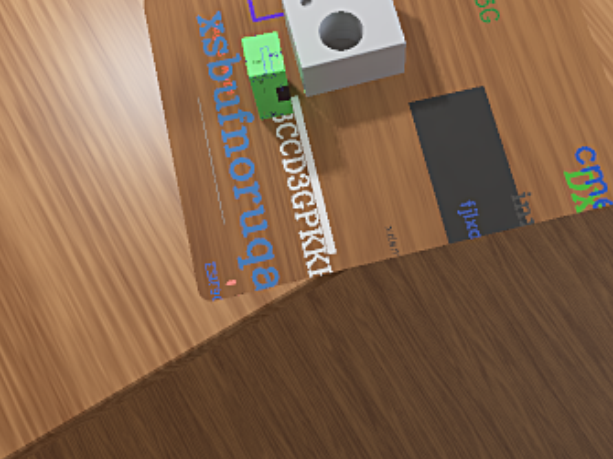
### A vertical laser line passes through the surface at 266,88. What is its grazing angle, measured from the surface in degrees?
0 deg

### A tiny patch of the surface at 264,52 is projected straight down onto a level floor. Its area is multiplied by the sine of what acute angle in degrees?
90 deg

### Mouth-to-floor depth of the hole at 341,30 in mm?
44 mm

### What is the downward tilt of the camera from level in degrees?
72 deg

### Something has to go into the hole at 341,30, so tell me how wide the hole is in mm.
35 mm

